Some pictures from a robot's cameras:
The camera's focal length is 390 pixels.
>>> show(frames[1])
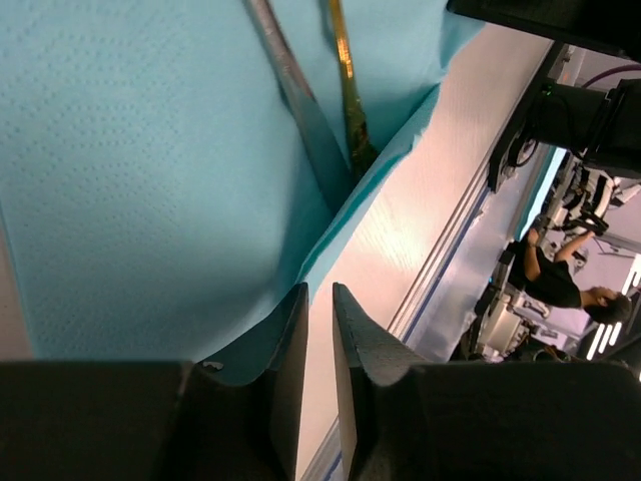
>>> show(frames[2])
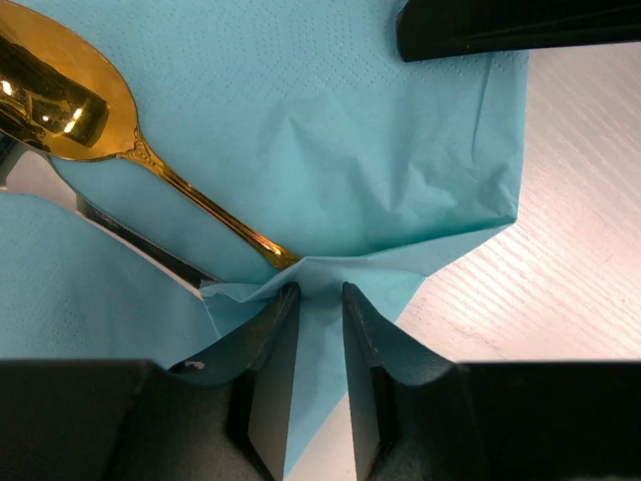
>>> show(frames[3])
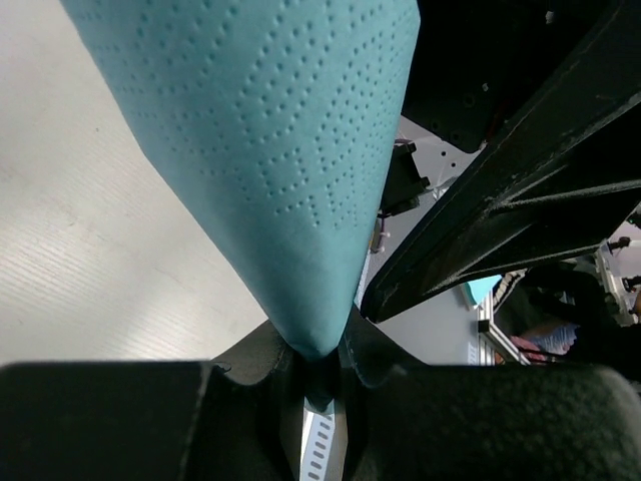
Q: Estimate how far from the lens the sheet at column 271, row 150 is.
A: 0.057 m
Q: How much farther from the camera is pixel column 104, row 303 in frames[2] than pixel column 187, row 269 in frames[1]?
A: 0.042 m
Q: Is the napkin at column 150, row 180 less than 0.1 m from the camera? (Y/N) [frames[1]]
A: Y
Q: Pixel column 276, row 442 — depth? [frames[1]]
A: 0.063 m
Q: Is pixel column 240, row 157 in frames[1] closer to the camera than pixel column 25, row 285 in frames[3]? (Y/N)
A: Y
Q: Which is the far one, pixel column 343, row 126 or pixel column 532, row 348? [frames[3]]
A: Pixel column 532, row 348
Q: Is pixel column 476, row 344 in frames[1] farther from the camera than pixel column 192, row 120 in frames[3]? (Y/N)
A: Y
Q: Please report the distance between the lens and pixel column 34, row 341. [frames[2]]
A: 0.143 m
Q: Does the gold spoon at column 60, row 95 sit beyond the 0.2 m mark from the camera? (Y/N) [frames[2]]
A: N
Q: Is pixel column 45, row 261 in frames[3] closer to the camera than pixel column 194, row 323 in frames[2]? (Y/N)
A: N
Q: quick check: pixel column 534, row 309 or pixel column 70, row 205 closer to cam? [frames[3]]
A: Pixel column 70, row 205
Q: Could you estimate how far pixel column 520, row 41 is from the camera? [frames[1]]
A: 0.313 m
